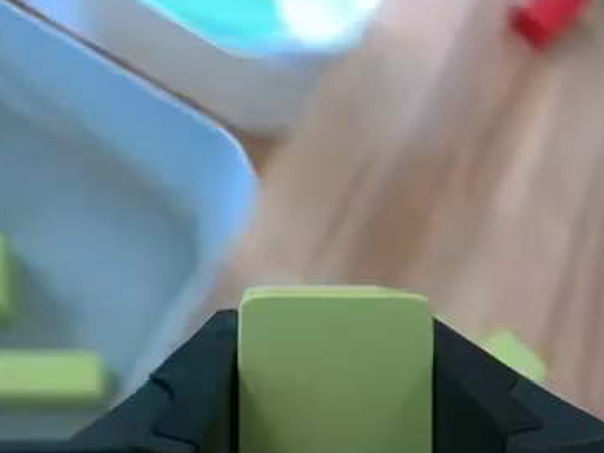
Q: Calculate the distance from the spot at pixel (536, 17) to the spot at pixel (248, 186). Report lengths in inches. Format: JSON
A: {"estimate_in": 11.4}
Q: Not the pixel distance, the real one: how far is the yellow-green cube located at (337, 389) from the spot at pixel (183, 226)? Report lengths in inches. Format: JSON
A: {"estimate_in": 7.3}
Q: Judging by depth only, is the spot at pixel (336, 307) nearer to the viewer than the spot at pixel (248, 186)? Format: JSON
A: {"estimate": true}
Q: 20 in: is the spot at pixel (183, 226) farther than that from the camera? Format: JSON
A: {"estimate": false}
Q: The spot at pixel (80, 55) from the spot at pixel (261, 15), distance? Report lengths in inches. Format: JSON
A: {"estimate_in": 5.3}
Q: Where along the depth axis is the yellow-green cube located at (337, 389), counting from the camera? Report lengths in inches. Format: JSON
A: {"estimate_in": 3.3}
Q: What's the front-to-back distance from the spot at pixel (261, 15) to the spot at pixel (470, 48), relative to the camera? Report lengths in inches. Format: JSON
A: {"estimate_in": 2.4}
